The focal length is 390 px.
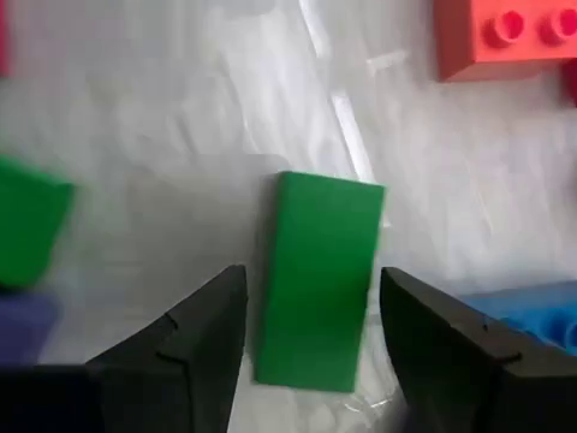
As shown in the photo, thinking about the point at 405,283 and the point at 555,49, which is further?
the point at 555,49

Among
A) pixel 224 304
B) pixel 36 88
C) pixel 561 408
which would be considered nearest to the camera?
pixel 561 408

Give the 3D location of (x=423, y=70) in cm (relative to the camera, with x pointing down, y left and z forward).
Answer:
(-5.0, -4.6, 13.4)

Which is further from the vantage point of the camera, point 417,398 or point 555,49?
point 555,49

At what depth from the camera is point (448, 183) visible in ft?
0.448

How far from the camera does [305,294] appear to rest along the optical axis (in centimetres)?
11.4

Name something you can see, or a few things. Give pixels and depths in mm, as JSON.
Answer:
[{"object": "blue brick", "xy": [548, 319], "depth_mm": 118}, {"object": "short green brick", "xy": [316, 277], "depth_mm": 114}]

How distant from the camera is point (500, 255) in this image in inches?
5.53

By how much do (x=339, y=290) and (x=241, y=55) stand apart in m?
0.080

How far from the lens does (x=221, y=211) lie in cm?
12.6

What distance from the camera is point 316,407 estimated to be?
0.134m

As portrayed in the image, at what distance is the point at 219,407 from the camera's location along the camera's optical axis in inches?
2.98

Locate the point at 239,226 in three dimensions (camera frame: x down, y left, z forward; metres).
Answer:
(0.003, 0.016, 0.127)

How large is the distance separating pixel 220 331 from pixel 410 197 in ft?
0.285

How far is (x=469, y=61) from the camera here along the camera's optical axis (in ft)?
0.382

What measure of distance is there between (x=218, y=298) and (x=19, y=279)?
0.064m

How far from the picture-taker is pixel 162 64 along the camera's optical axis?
4.79 inches

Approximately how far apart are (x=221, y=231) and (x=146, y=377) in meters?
0.084
